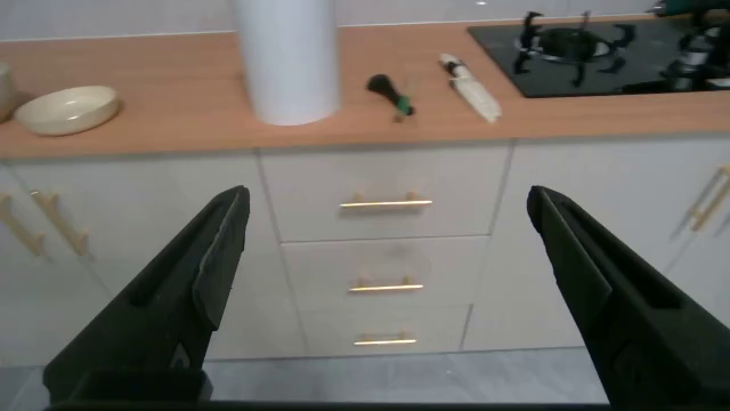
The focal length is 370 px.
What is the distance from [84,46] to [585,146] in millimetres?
1051

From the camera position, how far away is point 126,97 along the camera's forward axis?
2.150 feet

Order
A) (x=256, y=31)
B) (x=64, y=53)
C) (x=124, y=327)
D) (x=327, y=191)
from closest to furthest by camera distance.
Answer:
(x=124, y=327), (x=256, y=31), (x=327, y=191), (x=64, y=53)

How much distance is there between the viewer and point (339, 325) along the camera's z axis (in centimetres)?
92.8

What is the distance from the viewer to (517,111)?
1.830 feet

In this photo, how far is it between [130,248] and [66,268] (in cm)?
17.3

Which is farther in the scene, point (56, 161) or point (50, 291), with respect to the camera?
point (50, 291)

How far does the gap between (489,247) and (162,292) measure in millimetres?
683

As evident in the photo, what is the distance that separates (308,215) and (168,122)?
0.27 m

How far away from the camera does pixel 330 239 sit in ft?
2.30

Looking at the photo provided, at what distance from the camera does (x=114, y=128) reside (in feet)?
1.91

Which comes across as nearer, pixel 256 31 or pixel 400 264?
pixel 256 31

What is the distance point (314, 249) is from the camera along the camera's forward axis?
72.2 centimetres

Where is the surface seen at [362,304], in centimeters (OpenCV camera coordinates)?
(-0.1, 22.7, 86.0)

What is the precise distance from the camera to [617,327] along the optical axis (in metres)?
0.08

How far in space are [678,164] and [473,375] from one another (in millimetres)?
680

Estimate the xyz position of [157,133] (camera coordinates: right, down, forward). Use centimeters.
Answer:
(-31.0, -11.0, 56.8)

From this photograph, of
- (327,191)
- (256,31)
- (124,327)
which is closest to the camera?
(124,327)

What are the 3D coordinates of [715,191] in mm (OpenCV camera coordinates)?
(571, -23, 600)

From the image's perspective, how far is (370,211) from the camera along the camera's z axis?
0.65 m

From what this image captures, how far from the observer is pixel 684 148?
546mm

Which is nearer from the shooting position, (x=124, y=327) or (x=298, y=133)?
(x=124, y=327)

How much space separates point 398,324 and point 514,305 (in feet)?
0.90
